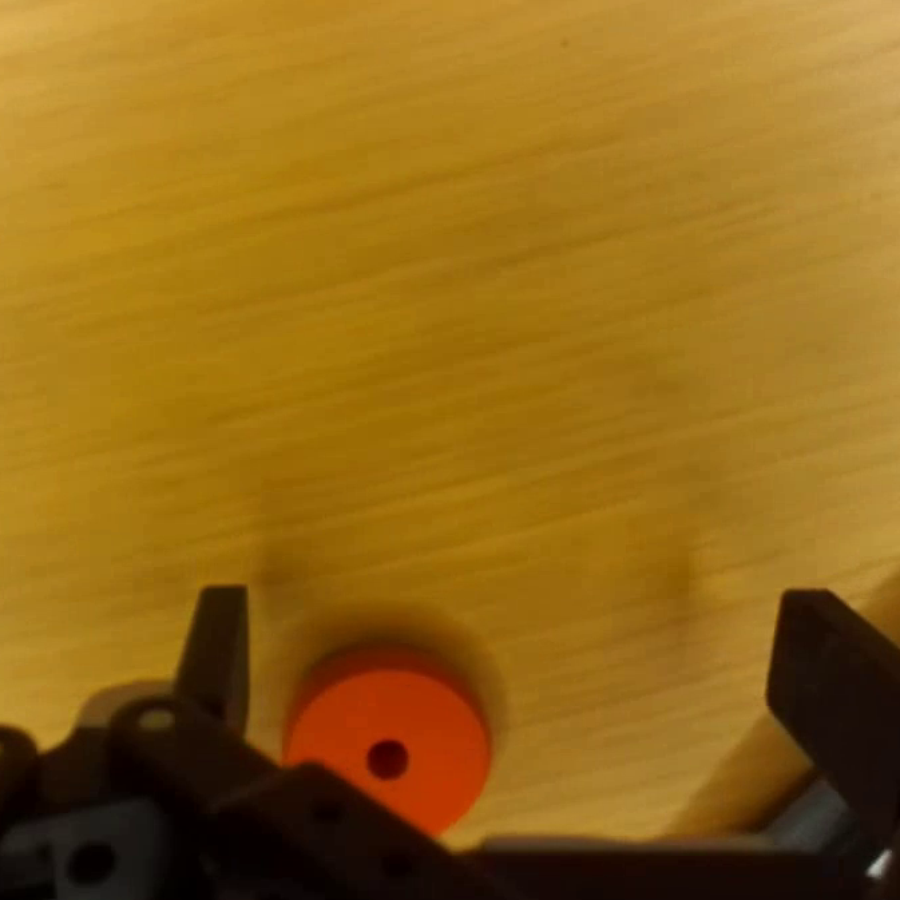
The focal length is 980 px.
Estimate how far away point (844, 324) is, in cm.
16.4
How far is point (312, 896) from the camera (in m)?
0.083
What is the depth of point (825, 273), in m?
0.162
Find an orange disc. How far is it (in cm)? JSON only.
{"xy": [387, 720], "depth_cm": 16.8}
